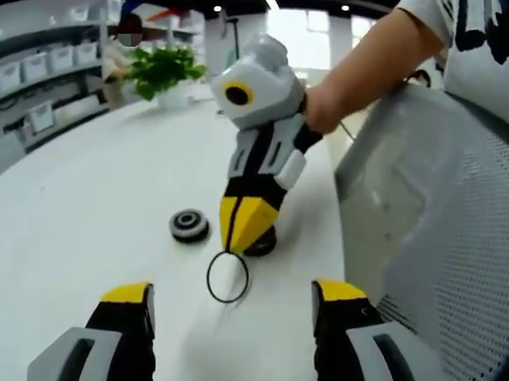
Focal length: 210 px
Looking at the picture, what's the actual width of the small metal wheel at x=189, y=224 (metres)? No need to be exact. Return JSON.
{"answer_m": 0.04}

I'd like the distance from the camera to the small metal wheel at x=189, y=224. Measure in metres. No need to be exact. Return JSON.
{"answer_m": 0.22}

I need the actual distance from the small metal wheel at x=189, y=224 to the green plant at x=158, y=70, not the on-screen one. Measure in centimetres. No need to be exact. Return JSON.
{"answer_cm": 75}

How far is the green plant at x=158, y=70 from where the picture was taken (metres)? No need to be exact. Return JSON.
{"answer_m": 0.72}

